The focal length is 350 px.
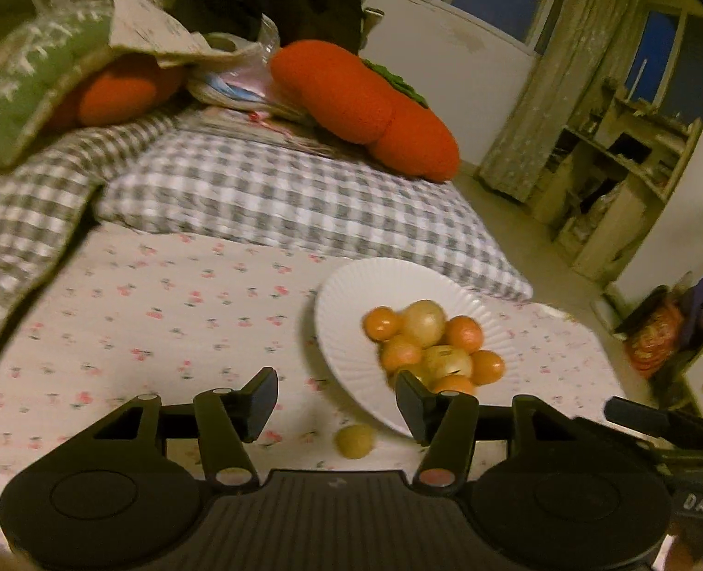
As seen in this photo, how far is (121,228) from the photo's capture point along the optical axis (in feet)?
1.101

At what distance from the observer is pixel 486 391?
11.50 inches

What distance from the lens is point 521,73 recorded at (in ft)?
6.050

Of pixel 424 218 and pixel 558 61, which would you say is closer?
pixel 424 218

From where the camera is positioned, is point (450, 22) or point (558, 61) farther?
point (450, 22)

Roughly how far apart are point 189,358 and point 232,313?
0.064 m

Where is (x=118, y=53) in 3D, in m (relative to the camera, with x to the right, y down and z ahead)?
(-0.329, -0.341, 0.324)

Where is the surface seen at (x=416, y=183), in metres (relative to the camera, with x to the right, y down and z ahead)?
(0.104, -0.162, 0.525)

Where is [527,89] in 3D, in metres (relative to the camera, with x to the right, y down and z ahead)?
(1.192, -1.320, 1.817)

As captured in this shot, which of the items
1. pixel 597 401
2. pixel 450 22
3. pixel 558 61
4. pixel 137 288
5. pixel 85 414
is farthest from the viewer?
pixel 450 22

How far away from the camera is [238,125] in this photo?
0.464 metres

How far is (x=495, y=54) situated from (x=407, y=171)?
2.080 meters

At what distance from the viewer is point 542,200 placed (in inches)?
81.91

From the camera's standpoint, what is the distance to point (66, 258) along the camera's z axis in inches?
10.91

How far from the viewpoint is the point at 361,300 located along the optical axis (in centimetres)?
33.2

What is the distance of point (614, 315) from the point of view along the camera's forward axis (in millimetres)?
1466

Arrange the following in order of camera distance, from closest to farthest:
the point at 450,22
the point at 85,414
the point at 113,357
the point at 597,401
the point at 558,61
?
the point at 85,414, the point at 113,357, the point at 597,401, the point at 558,61, the point at 450,22

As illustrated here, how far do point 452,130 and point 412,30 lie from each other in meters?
0.762

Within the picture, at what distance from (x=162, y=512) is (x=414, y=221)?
431 mm

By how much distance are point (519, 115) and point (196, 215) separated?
2.266 metres

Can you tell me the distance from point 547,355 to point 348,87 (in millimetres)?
466

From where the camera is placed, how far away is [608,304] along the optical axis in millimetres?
1551

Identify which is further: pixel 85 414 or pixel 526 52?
pixel 526 52
